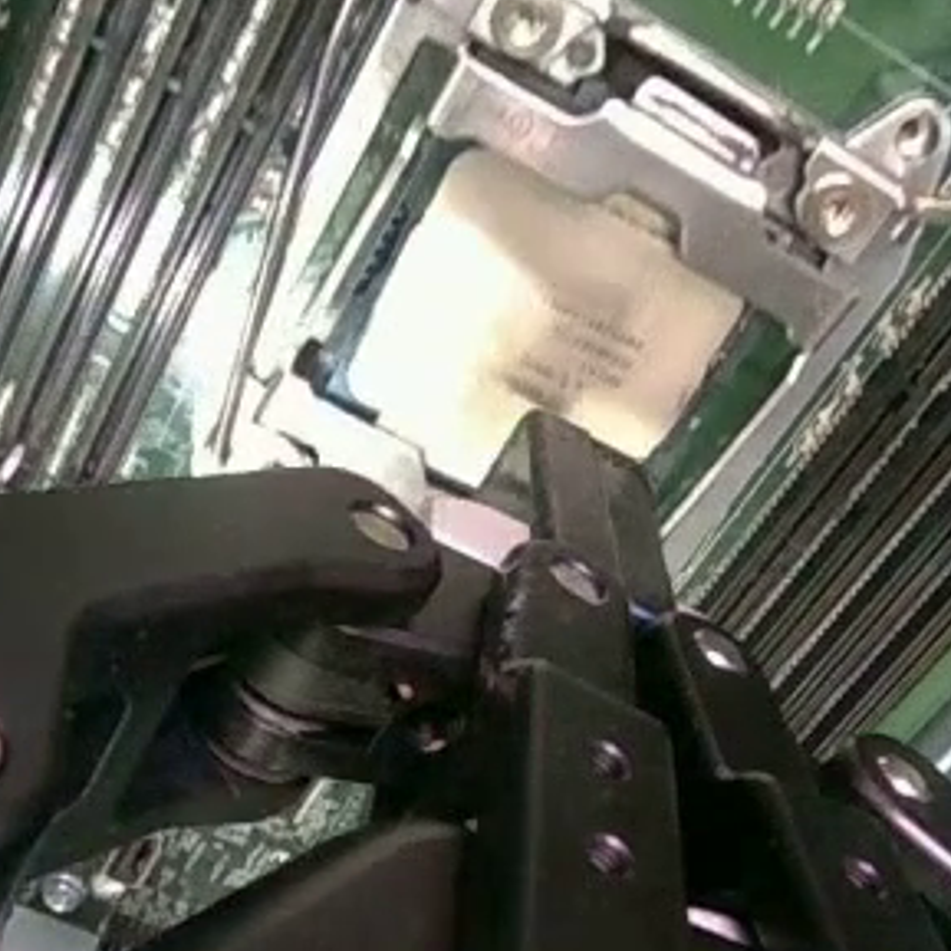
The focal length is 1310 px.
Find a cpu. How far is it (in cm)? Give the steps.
Position in the image: (528, 314)
Endpoints: (399, 258), (671, 431)
Span in pixels = √((671 - 399)² + (431 - 258)²) = 322 px
Actual span ≈ 4.4 cm
Depth = focal length · actual span / span in pixels = 1310 · 4.4 / 322 = 17.9 cm
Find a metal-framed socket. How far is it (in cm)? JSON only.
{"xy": [692, 97], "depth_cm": 16.1}
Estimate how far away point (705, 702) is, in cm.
11.9
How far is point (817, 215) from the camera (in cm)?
16.8
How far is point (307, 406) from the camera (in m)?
0.18
